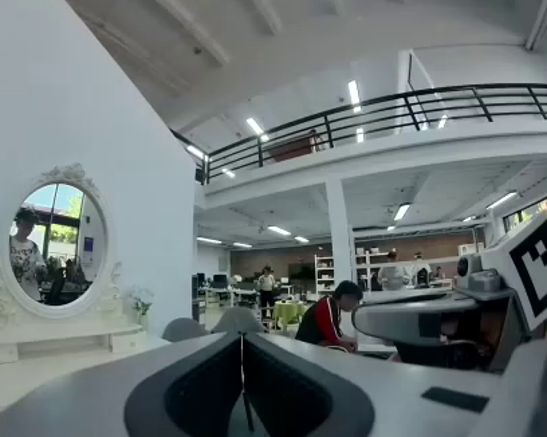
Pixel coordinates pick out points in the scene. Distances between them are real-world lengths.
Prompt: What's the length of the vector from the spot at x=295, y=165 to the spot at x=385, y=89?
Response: About 3.20m

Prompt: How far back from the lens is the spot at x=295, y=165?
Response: About 3.35m

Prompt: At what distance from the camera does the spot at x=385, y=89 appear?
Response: About 4.12m

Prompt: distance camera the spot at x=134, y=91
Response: About 1.11m

